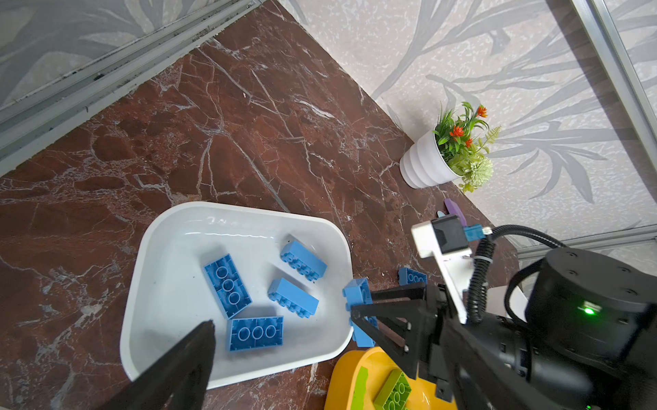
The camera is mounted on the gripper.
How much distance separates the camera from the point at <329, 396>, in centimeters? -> 31 centimeters.
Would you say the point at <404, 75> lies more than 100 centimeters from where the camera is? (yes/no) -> No.
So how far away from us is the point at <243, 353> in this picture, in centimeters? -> 27 centimeters.
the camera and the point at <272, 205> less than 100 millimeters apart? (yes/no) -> No.
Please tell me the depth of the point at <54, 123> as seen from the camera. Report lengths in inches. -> 10 inches.
